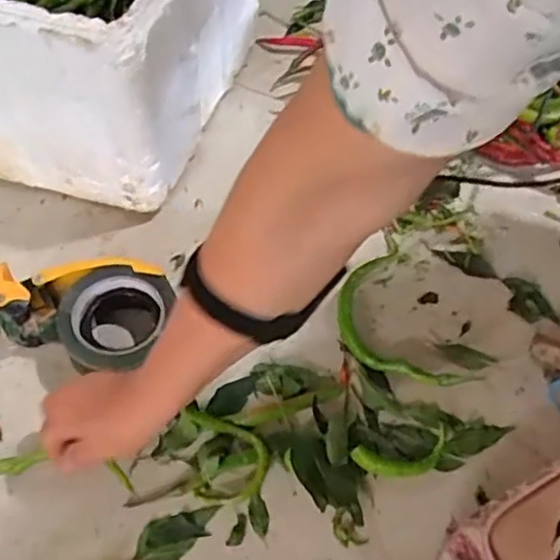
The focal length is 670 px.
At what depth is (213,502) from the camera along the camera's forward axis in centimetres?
54.5

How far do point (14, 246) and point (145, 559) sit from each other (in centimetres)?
36.2

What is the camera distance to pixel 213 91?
31.34 inches

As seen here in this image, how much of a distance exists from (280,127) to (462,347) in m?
0.370

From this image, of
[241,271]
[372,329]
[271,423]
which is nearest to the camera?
[241,271]

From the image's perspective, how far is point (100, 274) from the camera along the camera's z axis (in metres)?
0.617

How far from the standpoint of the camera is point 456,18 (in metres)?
0.222

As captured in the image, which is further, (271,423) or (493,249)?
(493,249)

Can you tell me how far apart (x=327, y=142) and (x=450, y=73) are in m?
0.089

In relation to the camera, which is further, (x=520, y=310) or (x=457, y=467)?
(x=520, y=310)

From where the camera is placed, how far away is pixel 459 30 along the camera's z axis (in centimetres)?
22.7

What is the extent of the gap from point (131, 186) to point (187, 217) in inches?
3.02

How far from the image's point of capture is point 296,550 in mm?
530

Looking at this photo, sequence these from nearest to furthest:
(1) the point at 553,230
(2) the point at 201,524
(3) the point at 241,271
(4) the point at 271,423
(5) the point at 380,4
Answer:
(5) the point at 380,4
(3) the point at 241,271
(2) the point at 201,524
(4) the point at 271,423
(1) the point at 553,230

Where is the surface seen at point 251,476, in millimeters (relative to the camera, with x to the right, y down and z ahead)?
(-25, 162, 555)

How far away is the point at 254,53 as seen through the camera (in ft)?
2.888

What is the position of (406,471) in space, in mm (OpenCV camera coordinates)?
(102, 157, 566)

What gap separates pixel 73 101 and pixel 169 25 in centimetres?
11.3

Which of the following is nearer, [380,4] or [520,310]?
[380,4]

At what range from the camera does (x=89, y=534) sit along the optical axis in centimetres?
52.4

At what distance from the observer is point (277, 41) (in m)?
0.904

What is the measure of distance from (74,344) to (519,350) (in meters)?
0.402

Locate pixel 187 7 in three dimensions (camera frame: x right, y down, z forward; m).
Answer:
(-0.087, -0.253, 0.621)
